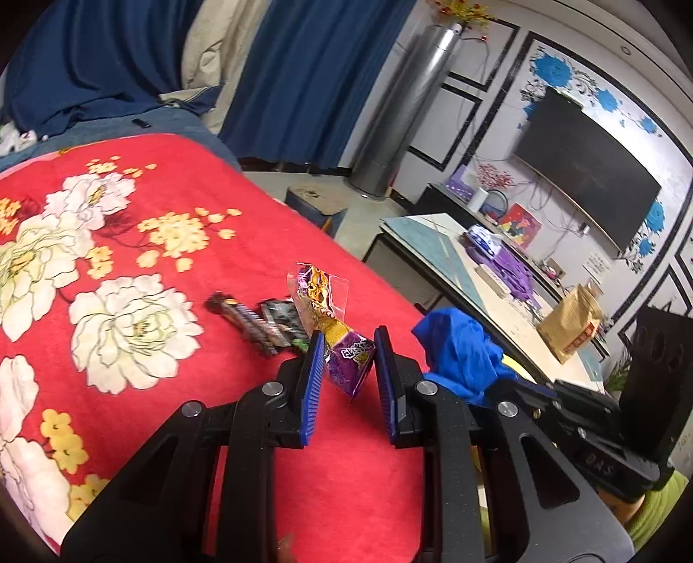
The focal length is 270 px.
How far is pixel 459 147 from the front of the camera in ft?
6.673

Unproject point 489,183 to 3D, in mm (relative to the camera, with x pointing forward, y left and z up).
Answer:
(1843, -1157, 742)

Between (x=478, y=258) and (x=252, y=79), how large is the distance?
1.628m

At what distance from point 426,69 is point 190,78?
5.906ft

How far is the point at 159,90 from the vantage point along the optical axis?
0.882 metres

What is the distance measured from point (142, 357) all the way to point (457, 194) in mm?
2270

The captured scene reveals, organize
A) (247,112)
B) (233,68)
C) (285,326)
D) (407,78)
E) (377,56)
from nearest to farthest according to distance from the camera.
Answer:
(285,326) < (233,68) < (247,112) < (377,56) < (407,78)

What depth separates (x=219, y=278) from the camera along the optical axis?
0.227m

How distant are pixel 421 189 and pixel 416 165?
0.234 m

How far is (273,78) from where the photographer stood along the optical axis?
132.9cm

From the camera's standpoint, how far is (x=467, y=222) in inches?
69.73

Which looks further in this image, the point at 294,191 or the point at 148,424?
the point at 294,191

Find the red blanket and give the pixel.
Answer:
(130, 225)

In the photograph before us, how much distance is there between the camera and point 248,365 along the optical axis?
17.9 centimetres

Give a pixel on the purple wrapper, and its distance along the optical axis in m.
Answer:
(347,360), 0.116 m

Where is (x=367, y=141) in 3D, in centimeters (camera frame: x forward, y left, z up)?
(219.9, -19.4, 121.7)

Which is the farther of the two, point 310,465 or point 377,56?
point 377,56

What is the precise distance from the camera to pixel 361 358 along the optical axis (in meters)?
0.116

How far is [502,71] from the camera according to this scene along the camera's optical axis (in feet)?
4.978
